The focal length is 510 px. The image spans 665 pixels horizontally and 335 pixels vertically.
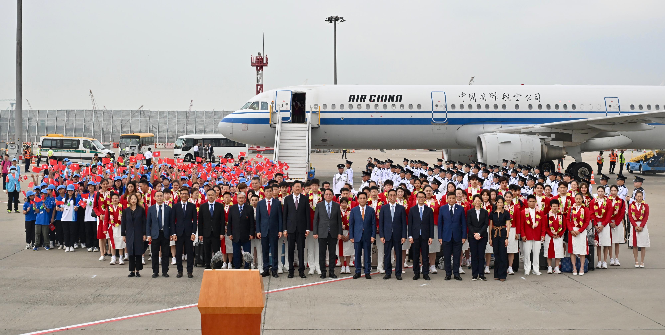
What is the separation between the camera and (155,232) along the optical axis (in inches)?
337

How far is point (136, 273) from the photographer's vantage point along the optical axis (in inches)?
336

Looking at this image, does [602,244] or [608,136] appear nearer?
[602,244]

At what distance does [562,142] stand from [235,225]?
17.9m

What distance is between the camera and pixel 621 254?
1038 centimetres

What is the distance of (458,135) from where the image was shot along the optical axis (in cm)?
2231

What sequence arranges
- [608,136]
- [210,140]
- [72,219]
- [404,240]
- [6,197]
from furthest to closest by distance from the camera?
[210,140] > [608,136] > [6,197] > [72,219] > [404,240]

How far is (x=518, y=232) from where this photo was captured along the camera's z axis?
8.78 metres

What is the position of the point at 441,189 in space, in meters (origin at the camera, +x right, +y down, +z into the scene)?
(2.89, 0.58, 13.49)

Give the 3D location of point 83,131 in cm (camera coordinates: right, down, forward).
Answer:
(-3257, -477, 6662)

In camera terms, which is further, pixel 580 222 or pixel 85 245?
pixel 85 245

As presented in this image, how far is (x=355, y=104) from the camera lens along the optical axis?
21766 mm

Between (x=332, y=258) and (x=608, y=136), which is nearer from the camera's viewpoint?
(x=332, y=258)

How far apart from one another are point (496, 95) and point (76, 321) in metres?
19.8

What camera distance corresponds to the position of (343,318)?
254 inches

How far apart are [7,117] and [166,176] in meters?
64.7

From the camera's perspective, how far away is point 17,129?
113 feet

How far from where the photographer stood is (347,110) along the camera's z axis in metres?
21.8

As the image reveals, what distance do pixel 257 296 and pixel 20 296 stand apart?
5.11 metres

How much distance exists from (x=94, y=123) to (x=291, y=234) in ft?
217

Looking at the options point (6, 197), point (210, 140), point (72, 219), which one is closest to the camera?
point (72, 219)

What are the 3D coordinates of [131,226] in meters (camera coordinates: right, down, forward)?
(-3.40, 0.99, 8.62)

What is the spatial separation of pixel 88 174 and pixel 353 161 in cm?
2916
